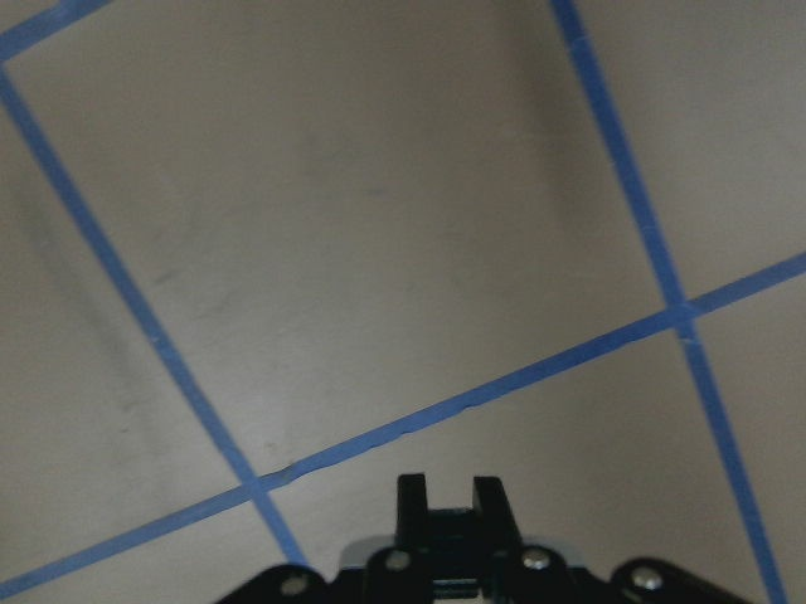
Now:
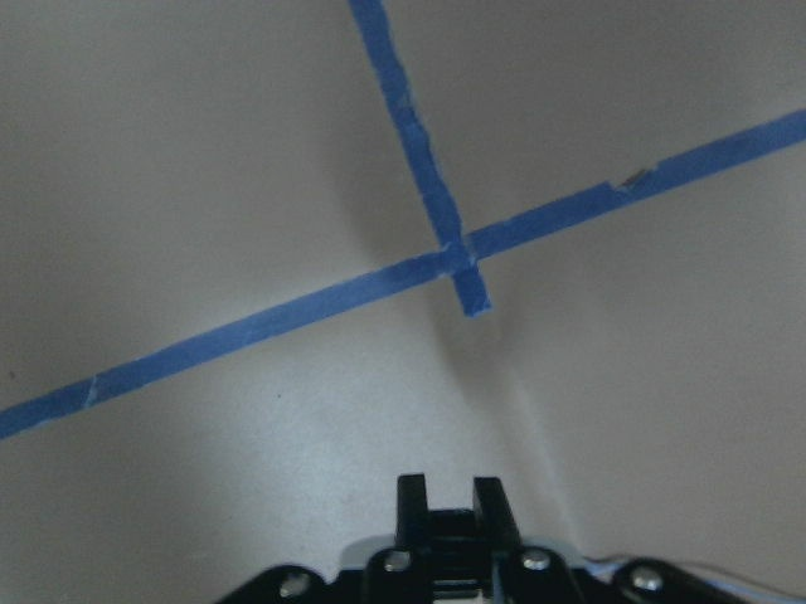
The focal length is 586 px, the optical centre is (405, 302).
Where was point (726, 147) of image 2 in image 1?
[193, 506]
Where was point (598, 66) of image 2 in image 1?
[105, 467]
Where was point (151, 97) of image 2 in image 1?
out of view
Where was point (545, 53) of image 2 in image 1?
[71, 461]
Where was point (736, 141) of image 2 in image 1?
[198, 503]
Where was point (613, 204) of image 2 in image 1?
[132, 539]
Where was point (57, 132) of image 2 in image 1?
out of view
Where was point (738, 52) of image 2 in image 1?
[188, 456]
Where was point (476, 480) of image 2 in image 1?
on the gripper
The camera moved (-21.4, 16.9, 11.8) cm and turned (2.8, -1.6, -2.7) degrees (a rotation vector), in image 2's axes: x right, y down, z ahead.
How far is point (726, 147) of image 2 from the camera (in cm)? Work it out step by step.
Same point in image 1: (193, 506)
Lens distortion: small
With the camera's turn undone = (193, 506) rotated by (-2.8, 1.6, 2.7) degrees = (198, 526)
Disparity in x = 198 - 726 = -528 px
Pixels from centre = 198 - 405 = -207 px
Depth = (focal length * move right - pixels from centre * move ahead) / disparity = (586 * (-21.4) - (-207) * 11.8) / (-528) = (-12540.4 - (-2442.6)) / (-528) = -10097.8 / (-528) = 19.1 cm
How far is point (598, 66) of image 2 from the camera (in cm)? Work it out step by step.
Same point in image 1: (105, 467)
Lens distortion: small
With the camera's turn undone = (105, 467) rotated by (-2.8, 1.6, 2.7) degrees = (113, 482)
Disparity in x = 113 - 598 = -485 px
Pixels from centre = 113 - 405 = -292 px
Depth = (focal length * move right - pixels from centre * move ahead) / disparity = (586 * (-21.4) - (-292) * 11.8) / (-485) = (-12540.4 - (-3445.6)) / (-485) = -9094.8 / (-485) = 18.8 cm
